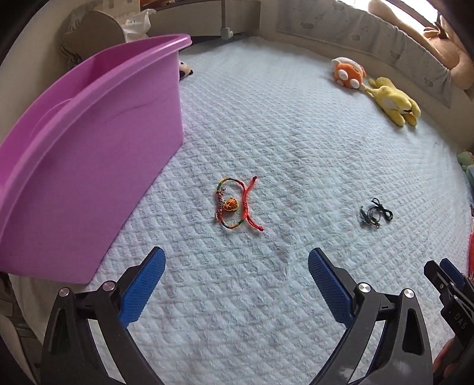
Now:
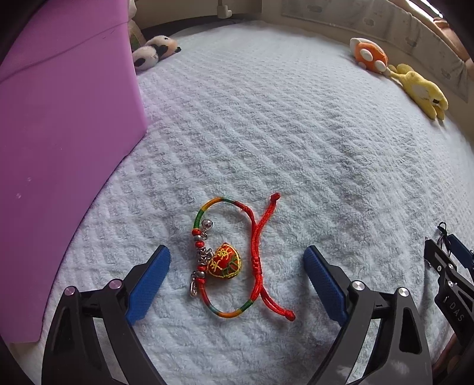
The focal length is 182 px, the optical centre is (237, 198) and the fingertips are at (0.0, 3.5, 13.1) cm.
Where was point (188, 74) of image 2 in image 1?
[203, 100]
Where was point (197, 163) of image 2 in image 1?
[217, 161]
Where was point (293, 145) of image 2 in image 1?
[266, 153]
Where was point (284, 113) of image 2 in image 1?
[264, 133]
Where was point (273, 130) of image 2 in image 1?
[257, 144]
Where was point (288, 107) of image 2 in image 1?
[267, 130]
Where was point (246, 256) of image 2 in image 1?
[240, 203]
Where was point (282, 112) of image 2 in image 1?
[263, 133]
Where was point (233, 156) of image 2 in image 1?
[235, 159]
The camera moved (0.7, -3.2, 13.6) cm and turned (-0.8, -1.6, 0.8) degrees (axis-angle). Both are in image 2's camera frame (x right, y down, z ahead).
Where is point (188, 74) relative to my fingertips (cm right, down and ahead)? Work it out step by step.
Same point in image 1: (203, 100)
Lens distortion: too large to triangulate
Depth ~ 22.9 cm
Right of the camera ~ -7.6 cm
Down from the camera ~ -19.4 cm
Offset = (right, down, depth) - fingertips = (-7.6, -19.4, 22.9) - (0.0, 3.5, 13.1) = (-7.6, -22.9, 9.8) cm
Would the fingertips close on that exact spot? no
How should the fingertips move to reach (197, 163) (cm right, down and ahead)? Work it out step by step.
Same point in image 1: (217, 161)
Lens distortion: small
Corrected for the turn = (217, 161) rotated by (0.8, 1.6, -0.8) degrees = (222, 159)
Shift in x = 222 - 197 = 25 px
Pixels from centre = 222 - 237 = -15 px
Depth = (focal length * move right - pixels from centre * move ahead) / shift = (182 * 0.7 - (-15) * 13.6) / 25 = (127.4 - (-204)) / 25 = 331.4 / 25 = 13.3 cm
Right of the camera = (x - centre x) * depth / focal length = (197 - 237) * 13.3 / 182 = -2.9 cm
Down from the camera = (y - centre y) * depth / focal length = (163 - 198) * 13.3 / 182 = -2.6 cm
Offset = (right, down, depth) - fingertips = (-2.9, -2.6, 13.3) - (0.0, 3.5, 13.1) = (-2.9, -6.1, 0.2) cm
Would the fingertips close on that exact spot? no
